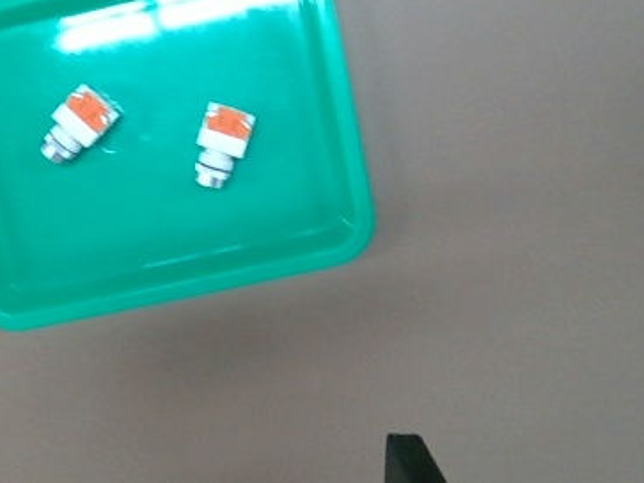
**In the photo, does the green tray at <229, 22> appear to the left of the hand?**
no

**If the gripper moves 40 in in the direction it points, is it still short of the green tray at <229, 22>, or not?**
no

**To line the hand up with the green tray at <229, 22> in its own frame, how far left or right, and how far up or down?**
0.4 in to the right, then 6.3 in up

